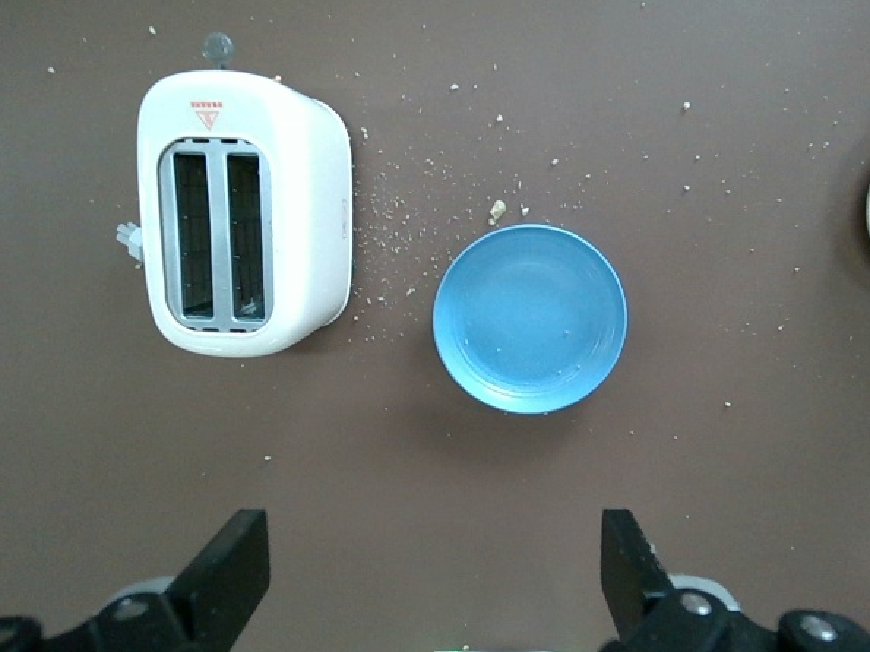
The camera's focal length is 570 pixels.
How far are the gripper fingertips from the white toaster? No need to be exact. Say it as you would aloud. thirty-six centimetres
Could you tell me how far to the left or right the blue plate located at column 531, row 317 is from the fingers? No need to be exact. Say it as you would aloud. right by seven centimetres
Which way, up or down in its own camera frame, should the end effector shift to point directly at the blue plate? up
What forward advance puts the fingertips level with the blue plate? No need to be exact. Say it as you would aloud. forty-three centimetres
